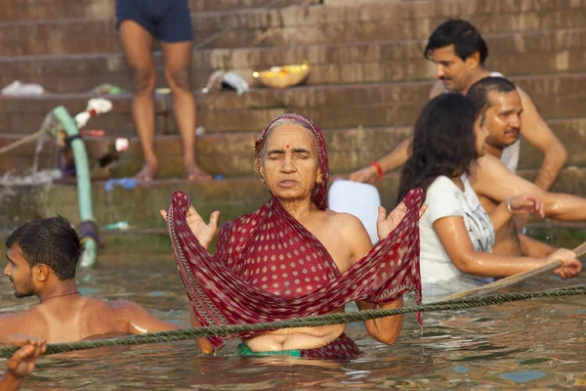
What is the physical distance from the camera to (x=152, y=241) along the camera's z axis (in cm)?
1764

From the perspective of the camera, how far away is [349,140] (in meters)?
19.6

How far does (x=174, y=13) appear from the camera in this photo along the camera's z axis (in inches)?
731

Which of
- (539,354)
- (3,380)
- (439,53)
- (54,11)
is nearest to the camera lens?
(3,380)

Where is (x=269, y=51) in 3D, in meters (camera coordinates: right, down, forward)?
(-0.25, -1.52, 22.15)

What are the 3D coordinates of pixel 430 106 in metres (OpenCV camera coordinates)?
(0.83, -0.54, 12.68)

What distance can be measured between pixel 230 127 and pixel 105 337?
10.0 m

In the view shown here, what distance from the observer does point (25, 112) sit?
21546 mm

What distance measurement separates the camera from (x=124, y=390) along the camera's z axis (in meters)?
8.93

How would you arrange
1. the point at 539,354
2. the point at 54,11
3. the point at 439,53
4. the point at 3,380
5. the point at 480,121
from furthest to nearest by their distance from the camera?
the point at 54,11 > the point at 439,53 > the point at 480,121 > the point at 539,354 > the point at 3,380

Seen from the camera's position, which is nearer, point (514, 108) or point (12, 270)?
point (12, 270)

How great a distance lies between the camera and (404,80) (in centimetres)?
2155

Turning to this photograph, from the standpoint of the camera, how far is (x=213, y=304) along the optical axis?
9.03m

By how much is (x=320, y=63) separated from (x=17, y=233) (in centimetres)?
1160

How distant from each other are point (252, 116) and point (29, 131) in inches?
97.4

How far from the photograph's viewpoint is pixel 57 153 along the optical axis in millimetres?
20112

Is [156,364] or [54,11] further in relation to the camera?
[54,11]

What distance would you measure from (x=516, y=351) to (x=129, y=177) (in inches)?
394

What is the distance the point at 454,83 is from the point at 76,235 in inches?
216

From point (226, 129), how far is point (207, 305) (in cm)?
1154

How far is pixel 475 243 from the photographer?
12587 millimetres

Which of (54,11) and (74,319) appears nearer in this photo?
(74,319)

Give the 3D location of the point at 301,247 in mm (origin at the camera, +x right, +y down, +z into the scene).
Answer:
(36, 227, 9091)
